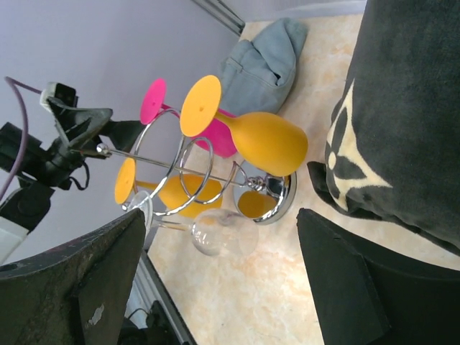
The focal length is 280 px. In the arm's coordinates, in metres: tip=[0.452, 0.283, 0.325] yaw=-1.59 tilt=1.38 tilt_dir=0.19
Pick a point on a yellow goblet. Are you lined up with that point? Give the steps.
Yellow goblet: pixel (269, 141)
Spot straight below the gripper: (403, 262)
Gap right in the image ≈ -0.086 m
Gap up in the image ≈ 0.145 m
Image right, in the arm's axes = (cos(yaw), sin(yaw)) = (cos(-1.59), sin(-1.59)) = (-0.019, -1.000)
Image up, in the arm's axes = (-sin(yaw), cos(yaw)) = (1.000, -0.019)
Move = gap right × image right + gap up × image up = -0.086 × (-0.019, -1.000) + 0.145 × (1.000, -0.019) = (0.147, 0.083) m
New position = tip + move = (0.452, 0.283) + (0.147, 0.083) = (0.599, 0.366) m
Length of the move = √(0.147² + 0.083²) = 0.169 m
Lined up (within 0.02 m)? 0.169 ≥ 0.02, so no
